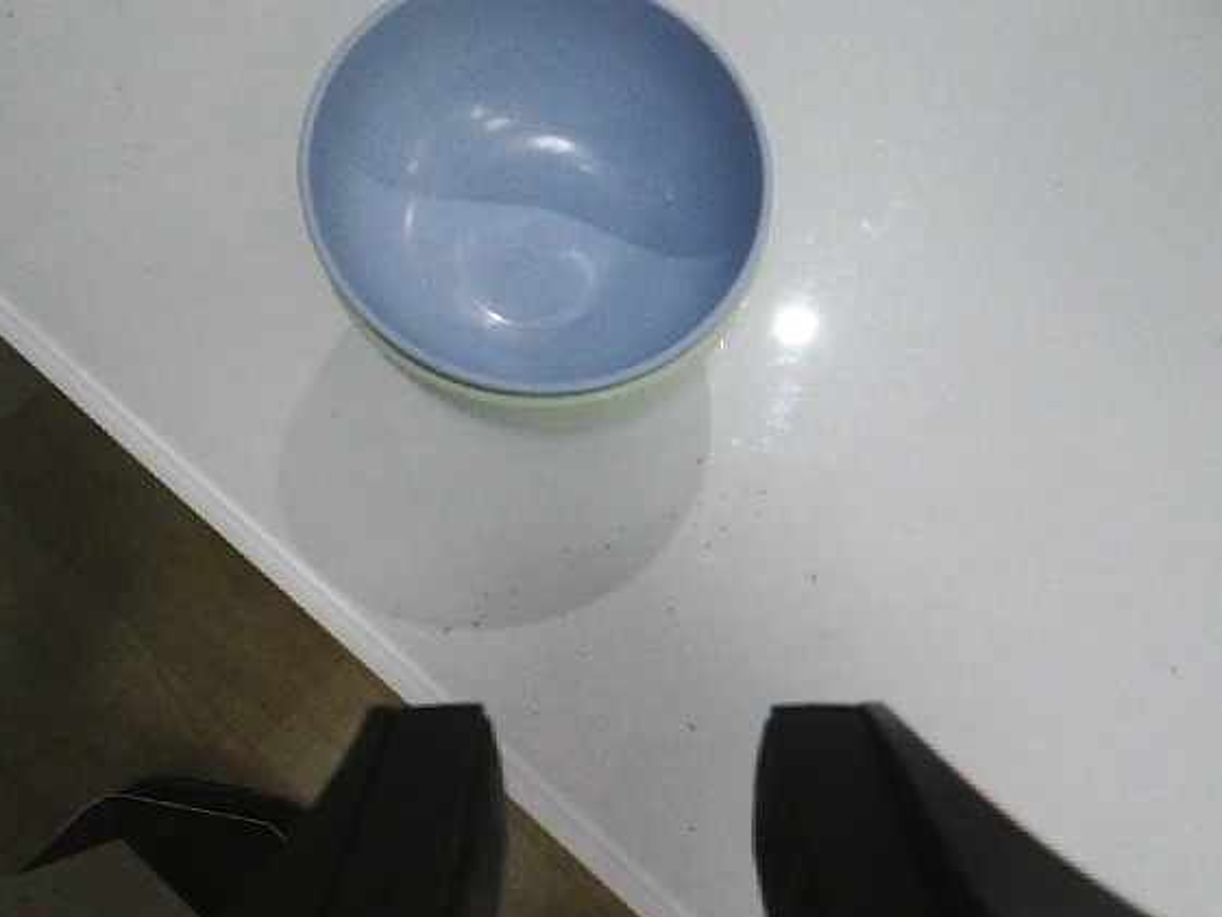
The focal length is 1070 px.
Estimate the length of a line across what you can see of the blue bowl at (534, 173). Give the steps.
Real size ≈ 13.1 cm
Opposite edges: (301, 198), (765, 198)
Size in pixels = 765 - 301 = 464 px
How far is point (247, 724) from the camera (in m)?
1.106
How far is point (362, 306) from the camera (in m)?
0.289
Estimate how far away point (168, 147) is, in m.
0.400
